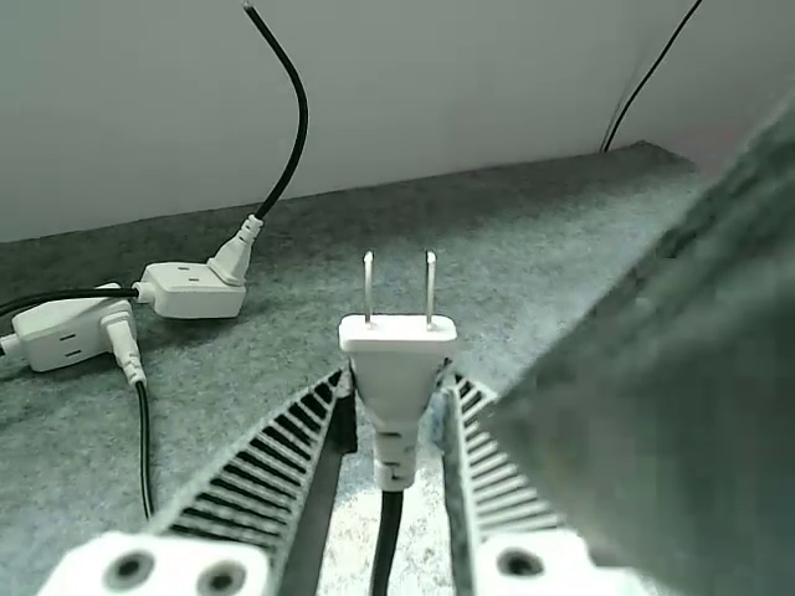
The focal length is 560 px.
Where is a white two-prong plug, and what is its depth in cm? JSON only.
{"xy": [395, 353], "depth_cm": 11.9}
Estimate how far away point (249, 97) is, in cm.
39.4
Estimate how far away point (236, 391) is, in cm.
27.6
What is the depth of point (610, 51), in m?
0.557
